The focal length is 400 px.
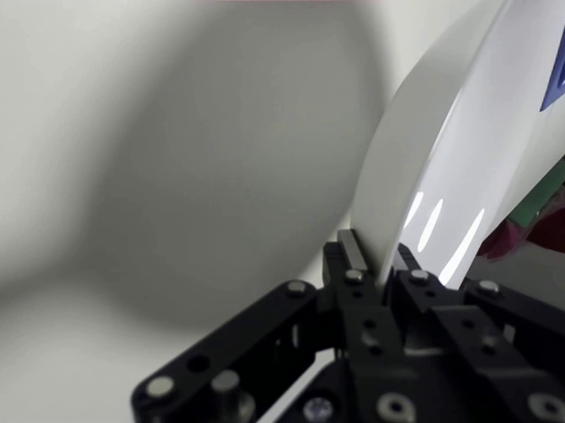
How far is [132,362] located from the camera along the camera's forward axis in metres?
0.217

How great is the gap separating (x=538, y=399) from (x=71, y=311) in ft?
0.563

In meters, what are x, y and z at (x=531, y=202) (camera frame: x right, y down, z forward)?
(0.721, -0.026, 1.166)

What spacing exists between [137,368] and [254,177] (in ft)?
0.405

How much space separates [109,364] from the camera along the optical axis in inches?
8.08

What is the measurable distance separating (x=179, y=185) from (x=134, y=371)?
111mm

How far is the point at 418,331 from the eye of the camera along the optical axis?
0.114 metres

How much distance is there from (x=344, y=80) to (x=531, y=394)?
20.2cm

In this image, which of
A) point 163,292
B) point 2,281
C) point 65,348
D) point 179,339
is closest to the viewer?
point 2,281

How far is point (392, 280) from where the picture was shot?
0.137 m

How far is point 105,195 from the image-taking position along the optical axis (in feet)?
0.529

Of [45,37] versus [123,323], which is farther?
[123,323]

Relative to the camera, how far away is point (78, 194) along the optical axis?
15.3cm

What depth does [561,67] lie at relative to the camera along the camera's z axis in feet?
1.479

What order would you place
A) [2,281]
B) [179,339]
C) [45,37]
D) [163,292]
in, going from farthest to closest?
[179,339]
[163,292]
[2,281]
[45,37]

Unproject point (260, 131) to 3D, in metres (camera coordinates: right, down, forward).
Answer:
(-0.011, -0.042, 0.210)

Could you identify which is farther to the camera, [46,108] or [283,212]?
[283,212]

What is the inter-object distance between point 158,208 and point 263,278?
0.114 metres

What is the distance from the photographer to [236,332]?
0.103 metres

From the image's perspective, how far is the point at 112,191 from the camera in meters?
0.163

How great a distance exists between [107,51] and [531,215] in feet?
4.175

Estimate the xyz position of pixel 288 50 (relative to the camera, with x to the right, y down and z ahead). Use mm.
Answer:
(3, -80, 199)

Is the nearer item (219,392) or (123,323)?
(219,392)
